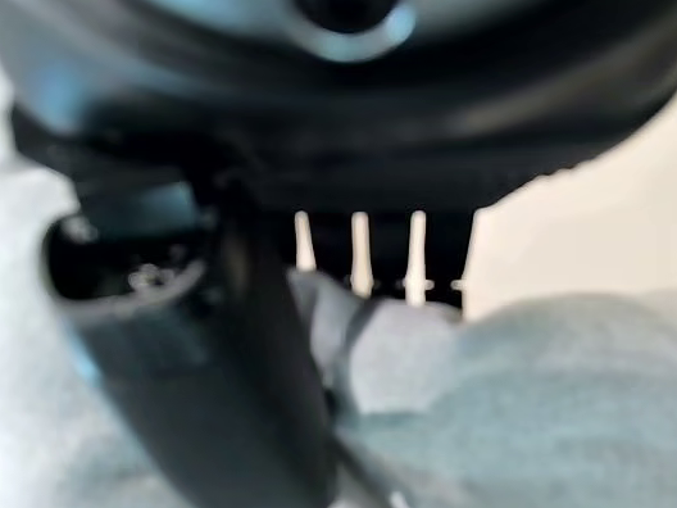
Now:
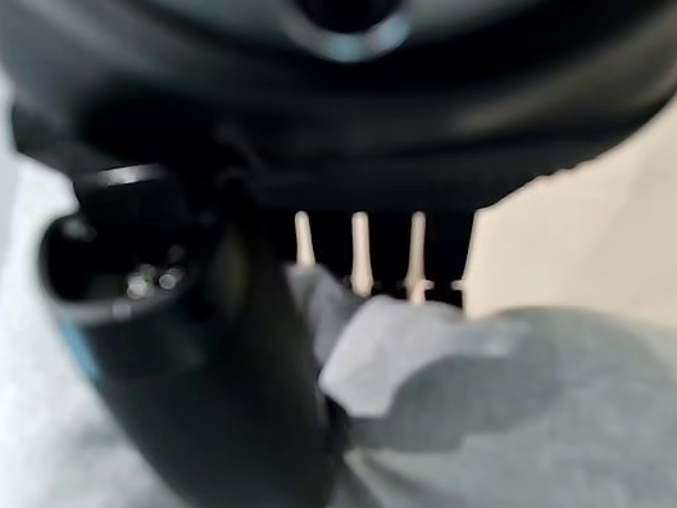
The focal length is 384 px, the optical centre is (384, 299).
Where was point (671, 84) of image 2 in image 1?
on the gripper
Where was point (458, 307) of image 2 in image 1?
on the gripper
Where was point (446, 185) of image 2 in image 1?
on the gripper
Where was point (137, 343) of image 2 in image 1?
on the gripper
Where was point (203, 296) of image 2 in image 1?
on the gripper
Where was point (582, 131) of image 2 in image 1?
on the gripper
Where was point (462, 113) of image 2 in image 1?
on the gripper
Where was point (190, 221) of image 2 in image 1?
on the gripper
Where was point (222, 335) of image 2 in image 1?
on the gripper
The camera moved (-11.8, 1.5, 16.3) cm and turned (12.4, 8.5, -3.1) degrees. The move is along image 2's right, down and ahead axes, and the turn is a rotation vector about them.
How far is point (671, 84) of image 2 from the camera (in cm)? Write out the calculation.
Same point in image 1: it moves with the camera, so can't triangulate
Depth by eye ≈ 6.0 cm
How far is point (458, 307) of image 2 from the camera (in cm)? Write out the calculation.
Same point in image 1: it moves with the camera, so can't triangulate
Depth by eye ≈ 13.4 cm
